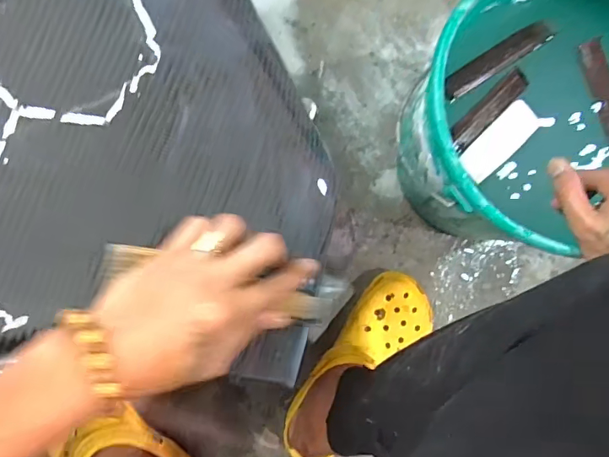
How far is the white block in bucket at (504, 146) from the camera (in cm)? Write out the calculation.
Edge pixels: (467, 173), (532, 110)
Actual span: about 8.7 cm
Span in the image = sqrt((532 - 467)^2 + (173 - 110)^2) = 91 px
Focal length: about 480 px
Distance = focal length * actual span / span in the image = 480 * 8.7 / 91 = 45.9 cm
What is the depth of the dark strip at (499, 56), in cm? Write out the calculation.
Edge pixels: (444, 93), (548, 26)
Actual span: about 12.4 cm
Span in the image = sqrt((548 - 444)^2 + (93 - 26)^2) = 124 px
Distance = focal length * actual span / span in the image = 480 * 12.4 / 124 = 48.0 cm
